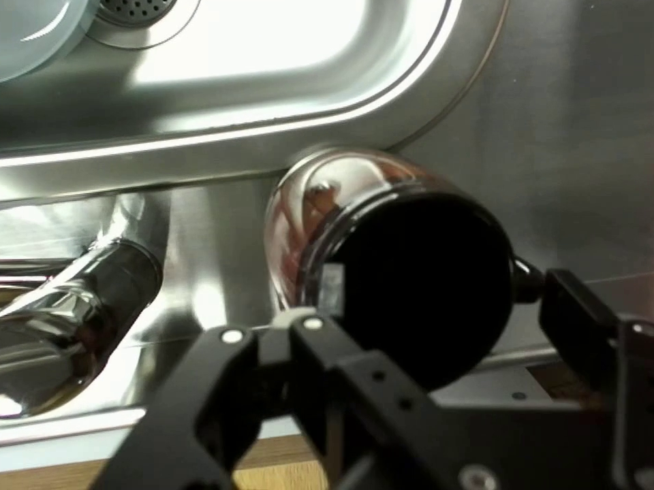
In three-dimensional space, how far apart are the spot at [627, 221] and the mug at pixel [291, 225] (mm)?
291
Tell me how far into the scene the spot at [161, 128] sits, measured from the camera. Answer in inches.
15.6
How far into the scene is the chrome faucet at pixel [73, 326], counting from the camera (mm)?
201
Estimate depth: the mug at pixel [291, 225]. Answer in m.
0.194
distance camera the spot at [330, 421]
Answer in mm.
103
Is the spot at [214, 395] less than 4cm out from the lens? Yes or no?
No
